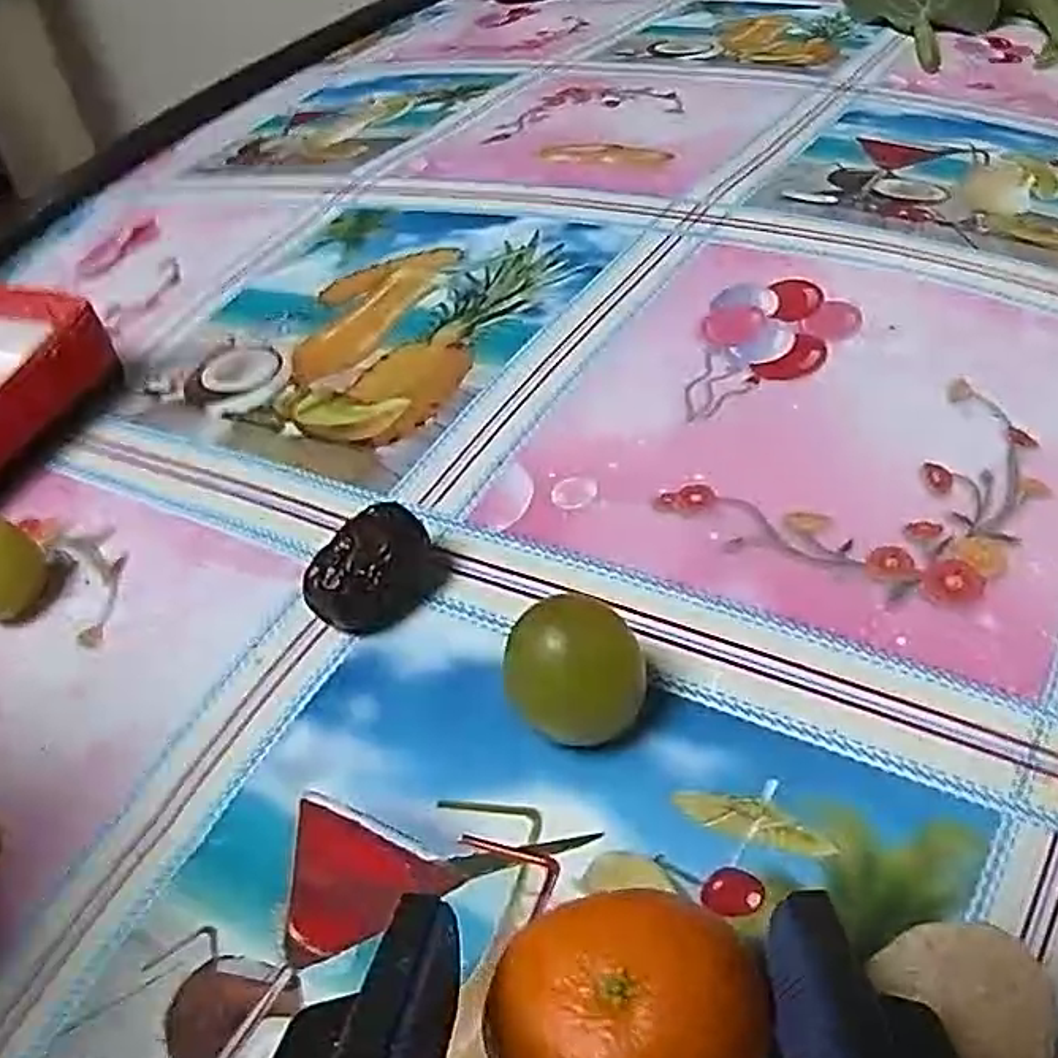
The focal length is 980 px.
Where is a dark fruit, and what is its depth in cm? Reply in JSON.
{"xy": [371, 566], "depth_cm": 18.3}
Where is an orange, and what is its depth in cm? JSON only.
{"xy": [623, 1025], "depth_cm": 10.3}
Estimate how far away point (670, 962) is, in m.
0.108
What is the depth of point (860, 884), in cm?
14.6
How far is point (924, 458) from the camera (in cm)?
20.2
